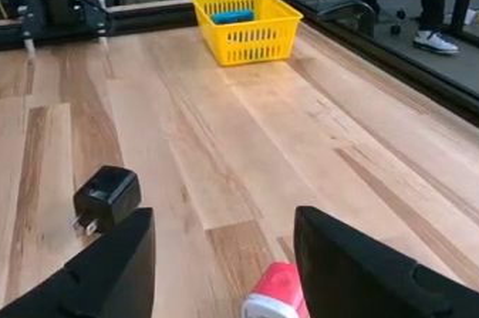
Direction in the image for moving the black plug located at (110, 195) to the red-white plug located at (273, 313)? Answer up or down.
down
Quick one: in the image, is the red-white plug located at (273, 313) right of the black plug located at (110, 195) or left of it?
right
